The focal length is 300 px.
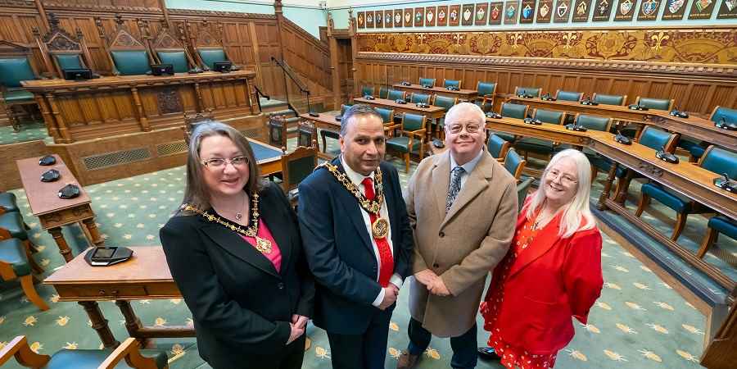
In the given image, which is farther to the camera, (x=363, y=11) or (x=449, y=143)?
(x=363, y=11)

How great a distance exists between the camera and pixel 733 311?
6.20 ft

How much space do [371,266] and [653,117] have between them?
6664 mm

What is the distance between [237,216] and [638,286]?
3716 millimetres

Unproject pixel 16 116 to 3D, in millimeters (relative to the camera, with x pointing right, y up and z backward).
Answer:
(-6945, 1334, -5957)

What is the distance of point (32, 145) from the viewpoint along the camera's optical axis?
5.02 metres

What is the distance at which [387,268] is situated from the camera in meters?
1.50

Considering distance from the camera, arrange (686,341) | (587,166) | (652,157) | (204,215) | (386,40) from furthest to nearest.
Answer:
(386,40) → (652,157) → (686,341) → (587,166) → (204,215)

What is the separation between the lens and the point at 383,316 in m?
1.63

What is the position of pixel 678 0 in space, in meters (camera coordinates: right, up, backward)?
(6.05, 3.59, -5.89)

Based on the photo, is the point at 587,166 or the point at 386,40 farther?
the point at 386,40

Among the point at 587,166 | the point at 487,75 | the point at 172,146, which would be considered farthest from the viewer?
the point at 487,75

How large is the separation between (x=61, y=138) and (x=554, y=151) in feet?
26.9

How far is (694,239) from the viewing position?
359cm

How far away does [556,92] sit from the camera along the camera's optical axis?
7.62 metres

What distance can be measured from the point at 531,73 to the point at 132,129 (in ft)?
30.1

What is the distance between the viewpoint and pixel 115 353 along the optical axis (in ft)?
4.11

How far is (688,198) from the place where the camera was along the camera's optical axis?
10.6 ft

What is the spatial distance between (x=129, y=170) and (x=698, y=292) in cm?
798

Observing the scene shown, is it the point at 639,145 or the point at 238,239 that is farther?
the point at 639,145

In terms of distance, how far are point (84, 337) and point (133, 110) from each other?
4566 mm

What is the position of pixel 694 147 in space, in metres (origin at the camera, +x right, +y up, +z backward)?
(5.22, 0.60, -4.82)

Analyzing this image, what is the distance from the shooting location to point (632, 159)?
3623 millimetres
